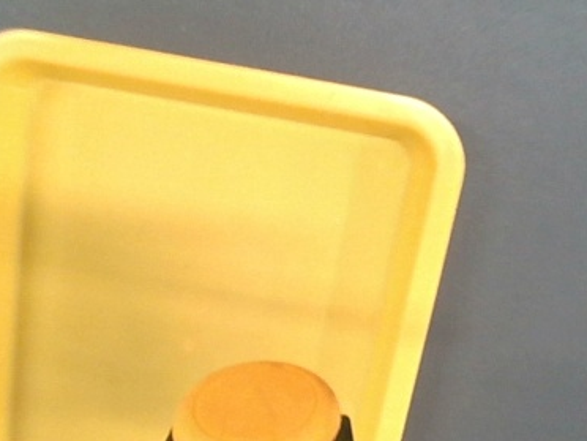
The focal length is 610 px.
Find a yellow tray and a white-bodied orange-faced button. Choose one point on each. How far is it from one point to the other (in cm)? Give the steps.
Yellow tray: pixel (171, 217), depth ≈ 35.2 cm
White-bodied orange-faced button: pixel (256, 421), depth ≈ 13.8 cm
Offset across the image ≈ 8.2 cm
Depth offset = 35.2 − 13.8 = 21.4 cm
Total distance = √(offset across the image² + depth offset²) = √(8.2² + 21.4²) = 22.9 cm
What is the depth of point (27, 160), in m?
0.35
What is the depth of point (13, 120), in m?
0.33
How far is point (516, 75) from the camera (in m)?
0.33
